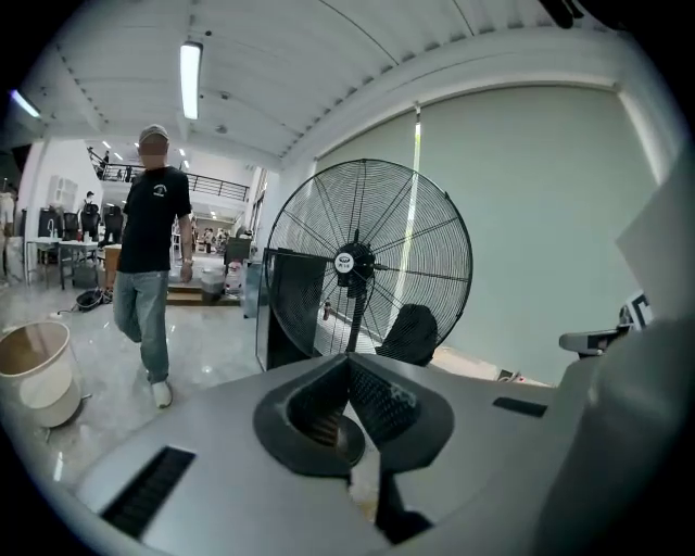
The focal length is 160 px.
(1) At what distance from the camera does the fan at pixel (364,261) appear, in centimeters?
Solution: Roughly 53.7 centimeters from the viewpoint.
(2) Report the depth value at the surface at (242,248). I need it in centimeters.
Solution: Somewhere near 305.3 centimeters.
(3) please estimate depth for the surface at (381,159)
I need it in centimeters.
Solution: 133.9 centimeters from the camera.
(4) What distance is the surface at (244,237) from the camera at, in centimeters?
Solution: The surface at (244,237) sits about 310.2 centimeters away.
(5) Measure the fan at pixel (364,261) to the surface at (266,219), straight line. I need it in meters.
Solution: Somewhere around 3.432 meters.
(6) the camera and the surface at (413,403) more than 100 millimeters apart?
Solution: No
